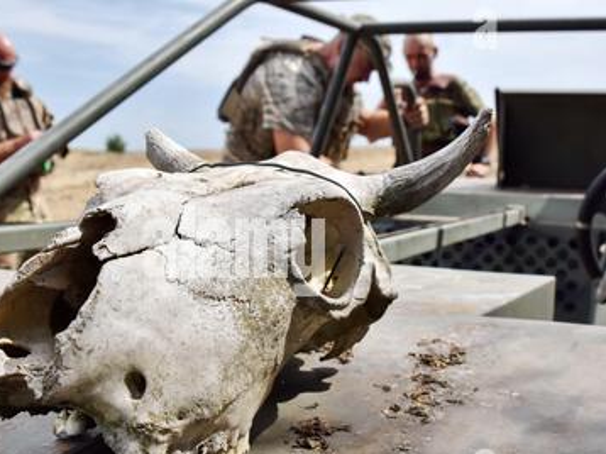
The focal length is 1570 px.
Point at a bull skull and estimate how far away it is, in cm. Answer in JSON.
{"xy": [197, 295], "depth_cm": 134.5}
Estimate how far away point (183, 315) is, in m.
1.333
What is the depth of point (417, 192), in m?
1.569
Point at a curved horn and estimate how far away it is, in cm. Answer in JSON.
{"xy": [424, 173], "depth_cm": 156.8}
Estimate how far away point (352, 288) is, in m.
1.475
